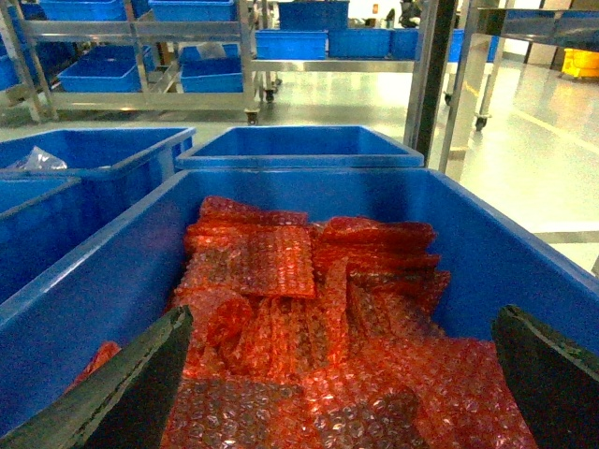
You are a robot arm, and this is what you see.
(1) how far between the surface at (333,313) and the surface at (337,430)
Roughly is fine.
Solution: roughly 121 mm
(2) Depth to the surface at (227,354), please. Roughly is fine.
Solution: roughly 281 mm
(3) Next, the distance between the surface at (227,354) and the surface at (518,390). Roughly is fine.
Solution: roughly 227 mm
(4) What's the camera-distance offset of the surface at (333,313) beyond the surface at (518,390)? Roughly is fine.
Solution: roughly 240 mm
